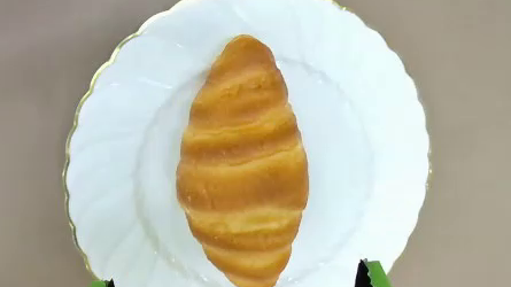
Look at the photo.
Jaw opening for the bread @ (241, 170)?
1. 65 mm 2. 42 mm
1
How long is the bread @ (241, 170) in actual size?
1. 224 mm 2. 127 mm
2
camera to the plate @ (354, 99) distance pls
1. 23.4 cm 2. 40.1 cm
1
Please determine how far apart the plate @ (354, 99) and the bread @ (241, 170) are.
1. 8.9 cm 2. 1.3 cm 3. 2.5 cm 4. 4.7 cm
1
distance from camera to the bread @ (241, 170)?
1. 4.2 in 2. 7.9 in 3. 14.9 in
2
